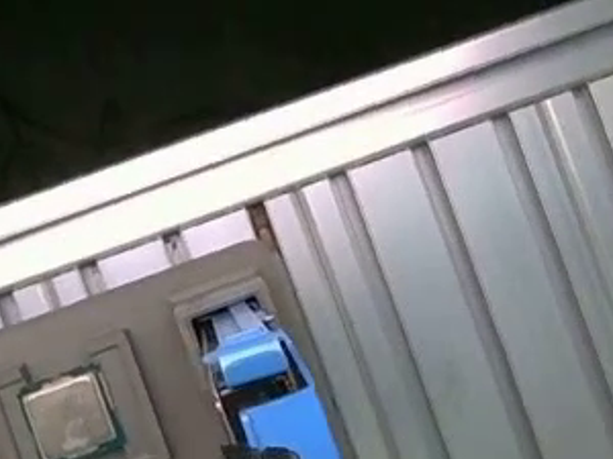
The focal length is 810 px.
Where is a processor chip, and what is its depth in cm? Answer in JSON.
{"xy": [74, 427], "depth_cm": 33.8}
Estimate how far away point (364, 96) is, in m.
0.367
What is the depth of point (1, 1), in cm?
120.3
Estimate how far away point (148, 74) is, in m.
1.202
